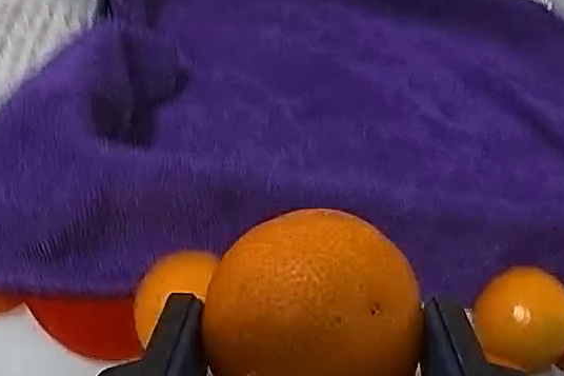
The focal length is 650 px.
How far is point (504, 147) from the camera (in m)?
0.301
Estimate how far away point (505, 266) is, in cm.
20.8
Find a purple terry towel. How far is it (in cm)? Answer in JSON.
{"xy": [256, 74], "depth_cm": 28.1}
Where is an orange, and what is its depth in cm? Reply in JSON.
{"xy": [314, 307], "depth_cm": 10.5}
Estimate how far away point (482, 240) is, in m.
0.202
